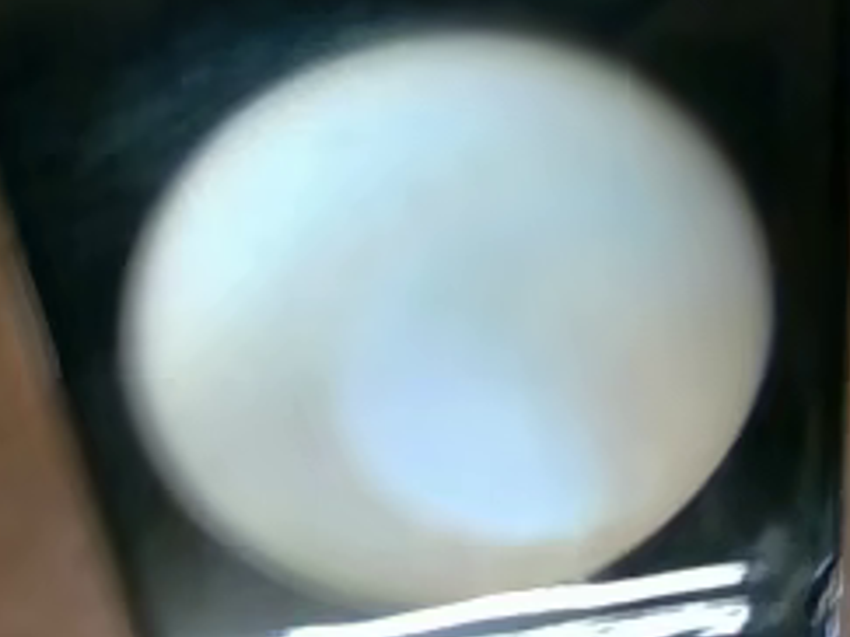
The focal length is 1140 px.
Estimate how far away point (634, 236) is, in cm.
10.0
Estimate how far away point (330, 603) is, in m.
0.115
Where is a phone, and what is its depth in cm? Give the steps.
Position in the image: (442, 372)
Endpoints: (29, 337), (844, 337)
Size in the image = 844 - 29 = 815 px
Actual size ~ 7.5 cm
Depth = focal length * actual size / size in the image = 1140 * 7.5 / 815 = 10.5 cm
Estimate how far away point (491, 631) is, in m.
0.118
